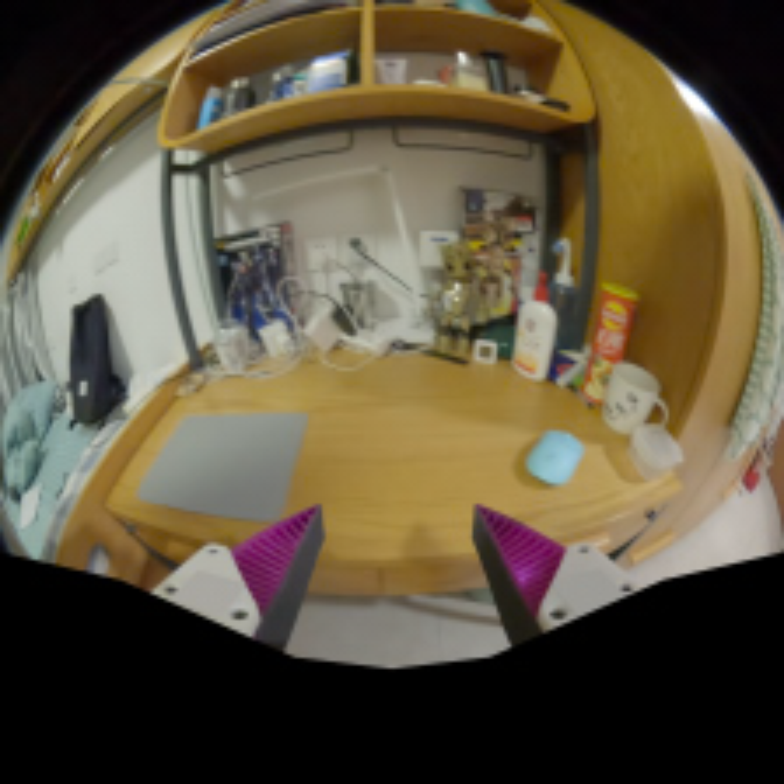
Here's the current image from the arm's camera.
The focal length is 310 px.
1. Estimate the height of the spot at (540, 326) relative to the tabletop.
113 millimetres.
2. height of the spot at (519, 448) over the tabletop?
0 millimetres.
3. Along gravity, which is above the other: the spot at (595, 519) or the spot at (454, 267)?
The spot at (454, 267).
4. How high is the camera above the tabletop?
297 millimetres.
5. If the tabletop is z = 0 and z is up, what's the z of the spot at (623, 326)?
158 millimetres.
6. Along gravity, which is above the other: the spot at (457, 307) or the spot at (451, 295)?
The spot at (451, 295).
